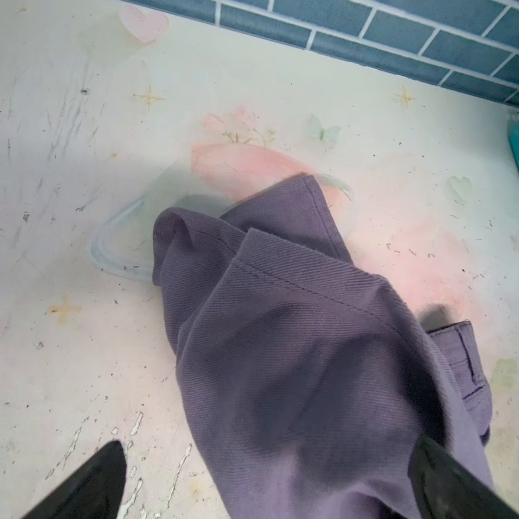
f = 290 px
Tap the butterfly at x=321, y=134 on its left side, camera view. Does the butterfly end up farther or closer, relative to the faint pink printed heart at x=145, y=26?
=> farther
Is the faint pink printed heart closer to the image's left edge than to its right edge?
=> yes
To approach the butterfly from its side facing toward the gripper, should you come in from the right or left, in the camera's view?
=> left
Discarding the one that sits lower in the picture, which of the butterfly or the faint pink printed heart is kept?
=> the faint pink printed heart
